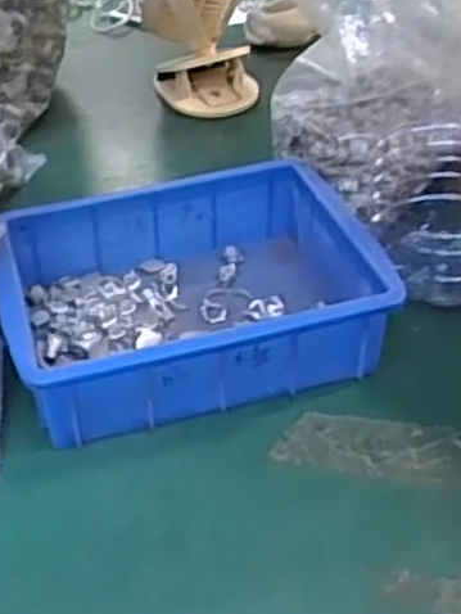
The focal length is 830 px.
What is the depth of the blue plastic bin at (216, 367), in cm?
57.8
